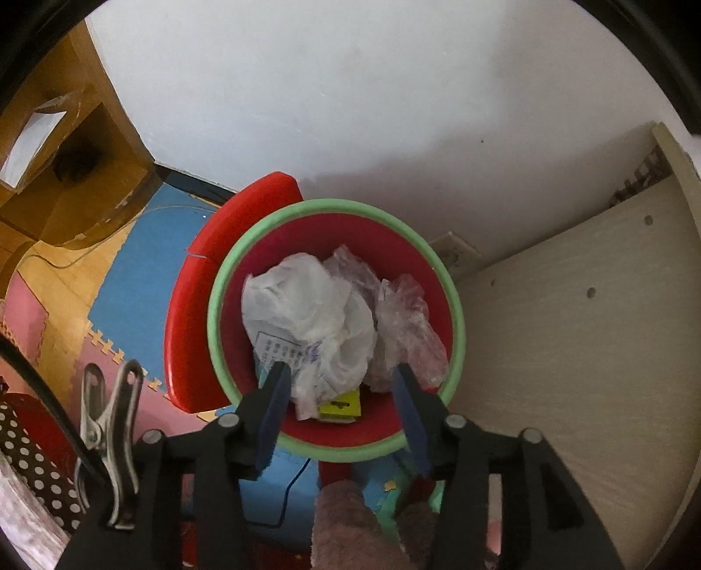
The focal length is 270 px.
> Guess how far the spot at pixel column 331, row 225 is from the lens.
About 27.8 cm.
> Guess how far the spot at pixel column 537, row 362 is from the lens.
About 23.0 cm.
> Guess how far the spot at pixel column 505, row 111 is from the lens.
About 18.3 cm.
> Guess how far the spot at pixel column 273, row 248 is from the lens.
About 26.4 cm.
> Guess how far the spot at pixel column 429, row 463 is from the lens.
About 6.2 cm.
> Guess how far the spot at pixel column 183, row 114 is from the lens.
About 36.2 cm.
